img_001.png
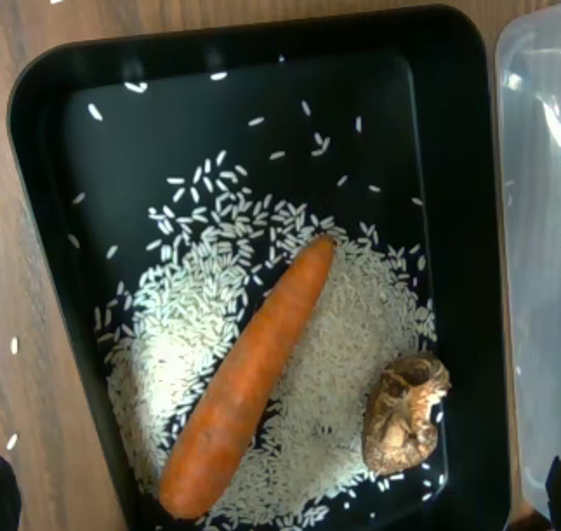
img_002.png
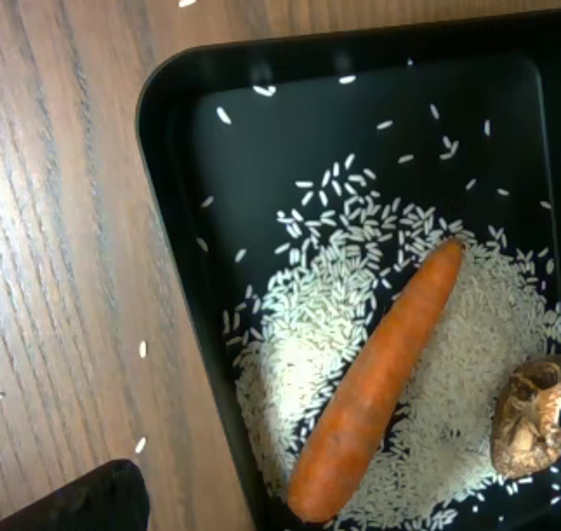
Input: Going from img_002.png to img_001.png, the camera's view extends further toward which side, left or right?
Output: right
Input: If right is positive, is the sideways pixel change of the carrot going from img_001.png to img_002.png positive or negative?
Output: positive
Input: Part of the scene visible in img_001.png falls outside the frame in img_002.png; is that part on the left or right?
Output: right
